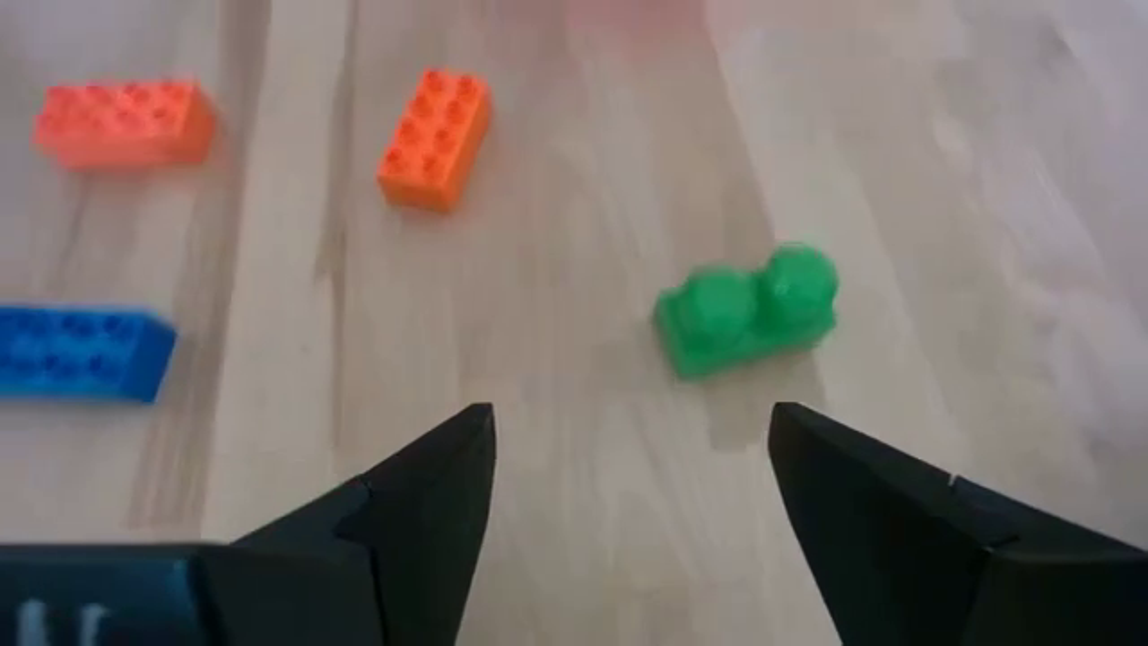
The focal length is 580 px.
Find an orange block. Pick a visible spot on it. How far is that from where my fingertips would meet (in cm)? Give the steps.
Where the fingertips would meet: pixel (634, 426), depth: about 10.9 cm
Orange block: pixel (427, 158), depth: about 24.3 cm
Ahead = object depth - fingertip depth = 24.3 - 10.9 = 13.4 cm
Right of the fingertips: about -7.3 cm
Down from the fingertips: about -8.9 cm
Distance = sqrt(ahead^2 + right^2 + down^2) = sqrt(13.4^2 + (-7.3)^2 + (-8.9)^2) = 17.7 cm
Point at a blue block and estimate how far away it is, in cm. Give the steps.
Pixel: (78, 352)
Edges: (85, 398), (88, 311)
Size in pixels = sqrt((88 - 85)^2 + (398 - 311)^2) = 87 px
True size: about 3.2 cm
Distance = focal length * true size / size in pixels = 580 * 3.2 / 87 = 21.3 cm
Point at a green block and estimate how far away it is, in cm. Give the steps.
Pixel: (739, 316)
Edges: (660, 334), (836, 285)
Size in pixels = sqrt((836 - 660)^2 + (334 - 285)^2) = 183 px
True size: about 6.5 cm
Distance = focal length * true size / size in pixels = 580 * 6.5 / 183 = 20.6 cm
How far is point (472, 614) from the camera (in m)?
0.192
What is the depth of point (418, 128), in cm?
25.0
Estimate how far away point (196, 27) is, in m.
0.308
